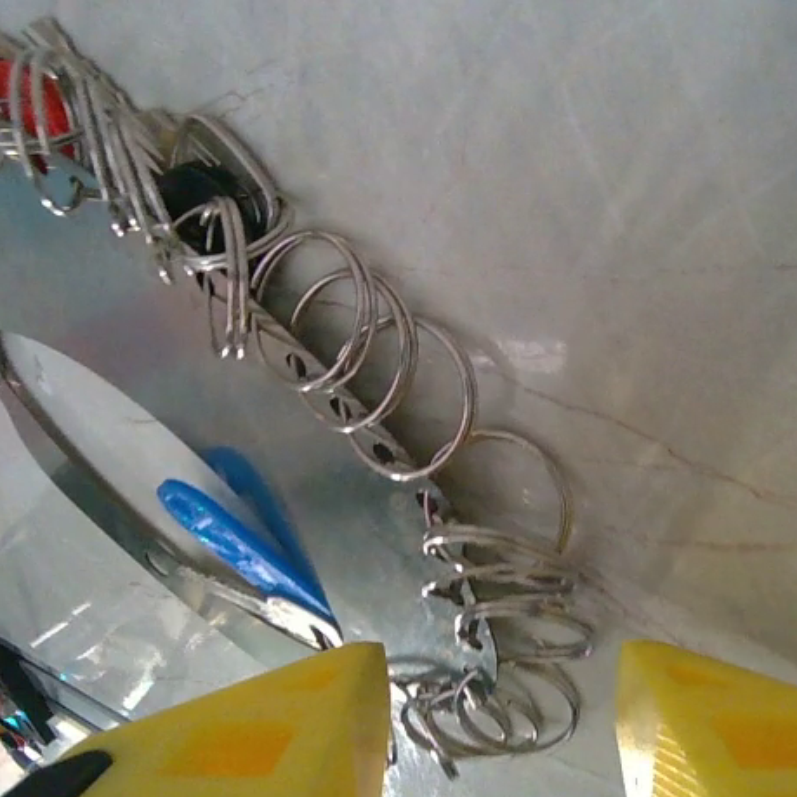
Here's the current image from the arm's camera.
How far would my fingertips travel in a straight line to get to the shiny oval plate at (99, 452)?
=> 13.1 centimetres
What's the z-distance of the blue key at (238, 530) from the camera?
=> 14.5 centimetres
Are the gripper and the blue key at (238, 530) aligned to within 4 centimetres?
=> No
